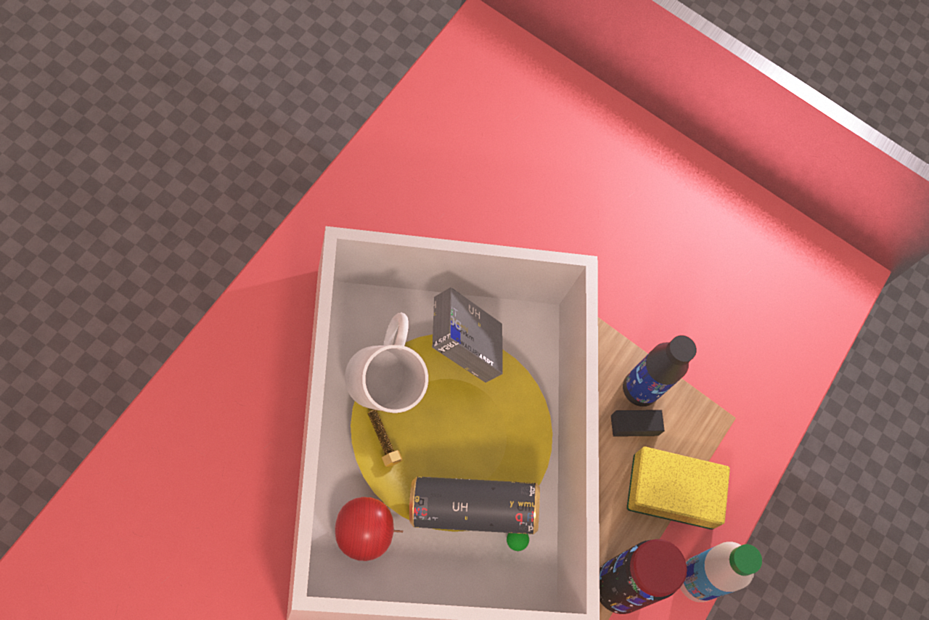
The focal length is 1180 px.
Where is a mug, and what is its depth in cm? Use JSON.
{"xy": [387, 372], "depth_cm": 130.1}
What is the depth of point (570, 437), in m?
1.294
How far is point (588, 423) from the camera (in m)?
1.234
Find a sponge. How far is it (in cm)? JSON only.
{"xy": [678, 488], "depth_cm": 131.7}
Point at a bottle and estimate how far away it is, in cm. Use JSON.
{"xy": [721, 570], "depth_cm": 121.5}
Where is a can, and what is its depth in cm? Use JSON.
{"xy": [475, 505], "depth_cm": 121.4}
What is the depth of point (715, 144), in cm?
151.1
